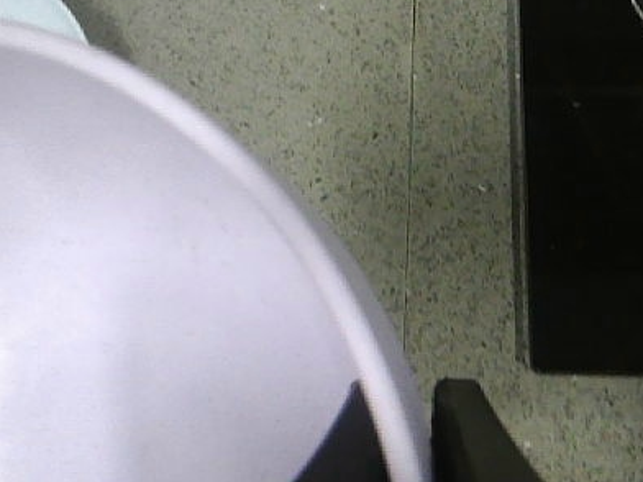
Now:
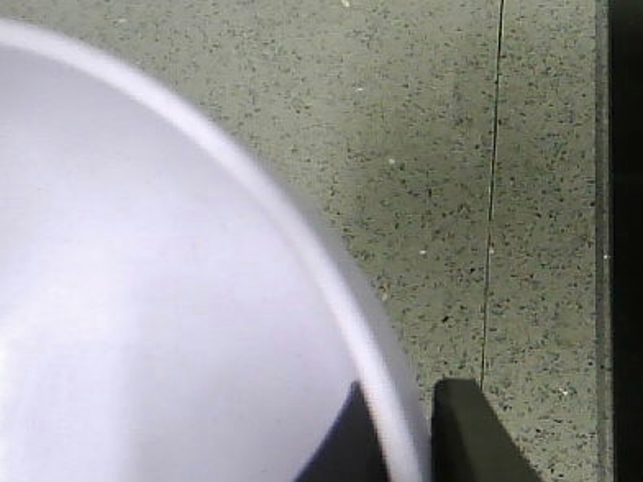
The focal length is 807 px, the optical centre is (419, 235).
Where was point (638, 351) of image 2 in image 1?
[546, 147]
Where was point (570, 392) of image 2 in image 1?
[486, 185]
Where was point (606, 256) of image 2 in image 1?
[516, 73]
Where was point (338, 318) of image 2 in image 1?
moved
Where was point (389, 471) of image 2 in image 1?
on the gripper
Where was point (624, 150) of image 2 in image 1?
out of view
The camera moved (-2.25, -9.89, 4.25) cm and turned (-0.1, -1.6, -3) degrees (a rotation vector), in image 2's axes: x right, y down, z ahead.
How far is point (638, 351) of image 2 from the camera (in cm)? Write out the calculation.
Same point in image 1: (546, 147)
Lens distortion: small
Corrected for the turn = (546, 147) rotated by (0.1, 1.6, 3) degrees = (574, 153)
Parallax in y = 153 − 351 = -198 px
Pixels from centre = 153 − 235 = -82 px
Depth = (focal length × move down − pixels from centre × move ahead) / parallax = (807 × (-9.89) − (-82) × 4.25) / (-198) = (-7981.23 − (-348.5)) / (-198) = -7632.73 / (-198) = 38.5 cm
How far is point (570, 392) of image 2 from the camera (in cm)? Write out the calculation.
Same point in image 1: (486, 185)
Lens distortion: small
Corrected for the turn = (486, 185) rotated by (0.1, 1.6, 3) degrees = (511, 188)
Parallax in y = 188 − 392 = -204 px
Pixels from centre = 188 − 235 = -47 px
Depth = (focal length × move down − pixels from centre × move ahead) / parallax = (807 × (-9.89) − (-47) × 4.25) / (-204) = (-7981.23 − (-199.75)) / (-204) = -7781.48 / (-204) = 38.1 cm
